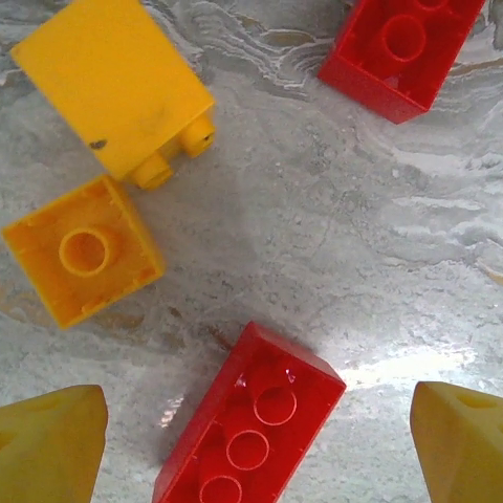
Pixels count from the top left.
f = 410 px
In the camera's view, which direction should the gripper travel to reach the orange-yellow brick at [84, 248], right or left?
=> left
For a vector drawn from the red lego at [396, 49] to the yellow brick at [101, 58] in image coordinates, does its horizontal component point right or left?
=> left
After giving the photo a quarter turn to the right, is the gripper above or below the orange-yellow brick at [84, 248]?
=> below
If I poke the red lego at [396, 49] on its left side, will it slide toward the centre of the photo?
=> no
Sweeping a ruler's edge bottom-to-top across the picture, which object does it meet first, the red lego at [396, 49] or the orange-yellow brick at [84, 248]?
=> the orange-yellow brick
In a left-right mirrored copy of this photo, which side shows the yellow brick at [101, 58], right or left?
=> right
